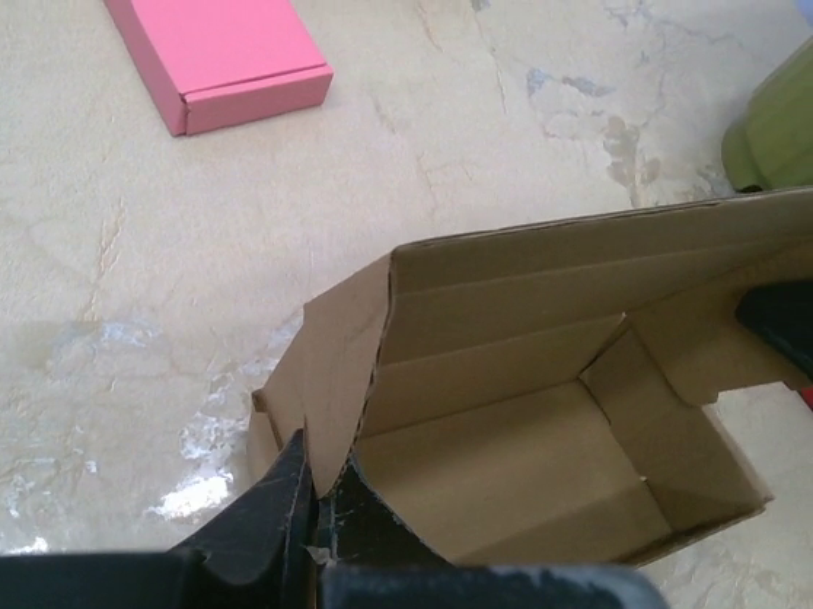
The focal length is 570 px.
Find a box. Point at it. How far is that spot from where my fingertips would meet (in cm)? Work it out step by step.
Where the fingertips would meet: at (324, 448), depth ~ 14.8 cm
Box: at (219, 64), depth ~ 27.6 cm
Forward = object depth - fingertip depth = 27.6 - 14.8 = 12.8 cm
Right of the fingertips ~ -5.9 cm
Down from the fingertips ~ -16.6 cm
Total distance = sqrt(forward**2 + right**2 + down**2) = sqrt(12.8**2 + (-5.9)**2 + (-16.6)**2) = 21.8 cm
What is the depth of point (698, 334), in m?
0.224
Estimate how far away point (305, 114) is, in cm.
31.2
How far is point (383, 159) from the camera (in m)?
0.315
